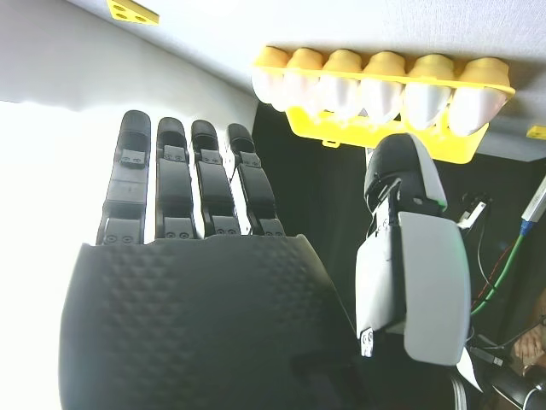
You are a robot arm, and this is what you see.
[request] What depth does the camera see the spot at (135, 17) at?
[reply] 31.1 cm.
